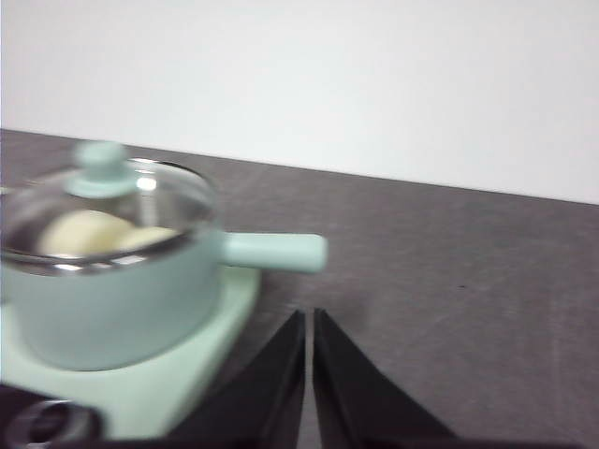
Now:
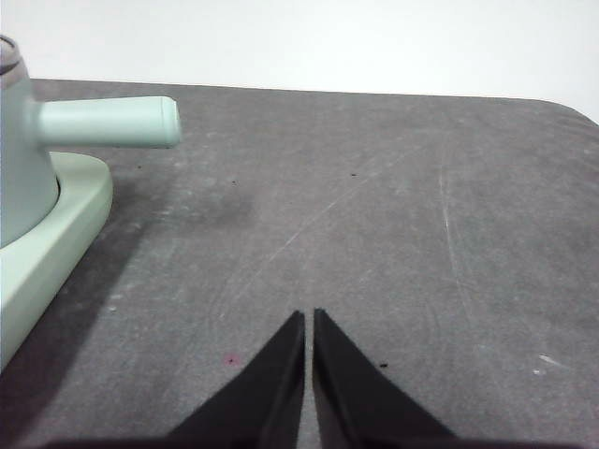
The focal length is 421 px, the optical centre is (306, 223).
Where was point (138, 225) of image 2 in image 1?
[270, 316]
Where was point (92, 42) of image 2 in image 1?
[243, 129]
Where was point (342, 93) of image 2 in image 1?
[457, 188]
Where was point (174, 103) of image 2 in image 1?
[322, 241]
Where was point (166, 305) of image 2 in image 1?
hidden
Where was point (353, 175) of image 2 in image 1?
[463, 287]
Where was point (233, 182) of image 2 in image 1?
[350, 281]
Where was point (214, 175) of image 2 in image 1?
[335, 271]
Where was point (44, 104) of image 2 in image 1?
[229, 235]
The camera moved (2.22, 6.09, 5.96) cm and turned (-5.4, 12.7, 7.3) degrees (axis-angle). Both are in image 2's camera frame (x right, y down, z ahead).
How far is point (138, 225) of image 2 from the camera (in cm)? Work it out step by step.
Match in image 1: (270, 316)
Lens distortion: small
Corrected for the turn = (270, 316) rotated by (5.4, -12.7, -7.3) degrees = (184, 288)
Disparity in y = 288 - 225 = 63 px
Pixels from centre = 288 - 223 = 65 px
Depth = (focal length × move down - pixels from centre × move ahead) / disparity = (421 × 6.09 - 65 × 5.96) / 63 = (2563.89 - 387.4) / 63 = 2176.49 / 63 = 34.5 cm
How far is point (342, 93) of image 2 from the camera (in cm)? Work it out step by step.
Match in image 1: (457, 188)
Lens distortion: small
Corrected for the turn = (457, 188) rotated by (5.4, -12.7, -7.3) degrees = (352, 138)
Disparity in y = 138 - 93 = 45 px
Pixels from centre = 138 - 223 = -85 px
Depth = (focal length × move down - pixels from centre × move ahead) / disparity = (421 × 6.09 - (-85) × 5.96) / 45 = (2563.89 - (-506.6)) / 45 = 3070.49 / 45 = 68.2 cm
